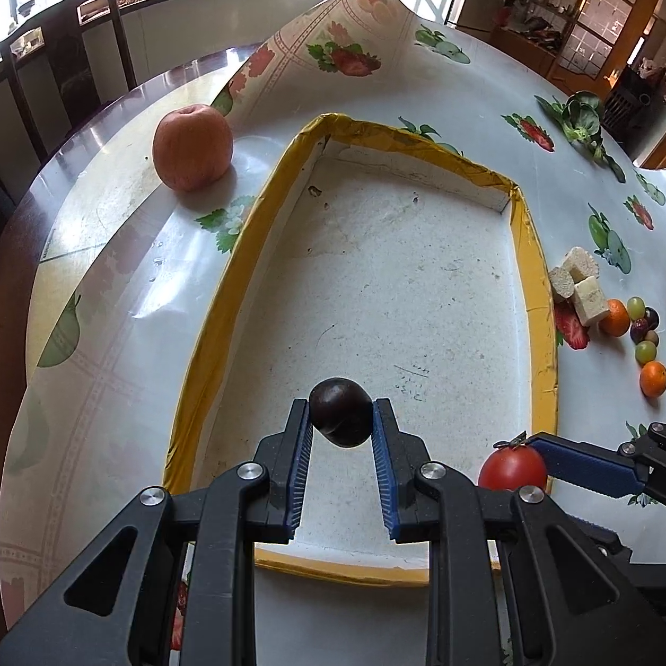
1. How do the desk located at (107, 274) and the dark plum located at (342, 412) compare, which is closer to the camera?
dark plum
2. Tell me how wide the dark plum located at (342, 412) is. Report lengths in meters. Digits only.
0.023
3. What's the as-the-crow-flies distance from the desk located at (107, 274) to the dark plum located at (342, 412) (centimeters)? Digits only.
18.2
